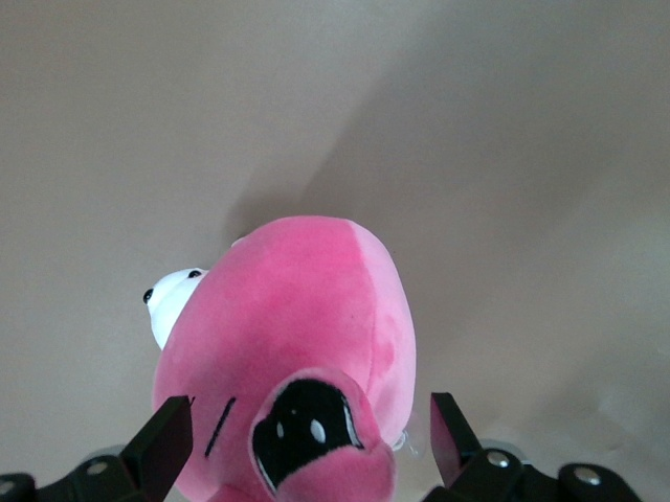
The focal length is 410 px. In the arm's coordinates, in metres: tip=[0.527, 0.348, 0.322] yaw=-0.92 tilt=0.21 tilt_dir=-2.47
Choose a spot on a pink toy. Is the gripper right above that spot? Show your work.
Pink toy: at (289, 347)
Spot straight below the gripper: (310, 400)
Gap right in the picture ≈ -0.010 m
Gap up in the picture ≈ 0.012 m
Picture right, in the arm's axes = (cos(yaw), sin(yaw)) = (cos(-0.92), sin(-0.92)) = (0.606, -0.796)
Picture up, in the arm's axes = (-sin(yaw), cos(yaw)) = (0.796, 0.606)
Move = gap right × picture right + gap up × picture up = -0.010 × (0.606, -0.796) + 0.012 × (0.796, 0.606) = (0.003, 0.015) m
Goal = tip + move = (0.527, 0.348) + (0.003, 0.015) = (0.530, 0.363) m
Length of the move = √(0.003² + 0.015²) = 0.015 m
Lined up (within 0.02 m)? 0.015 < 0.02, so yes
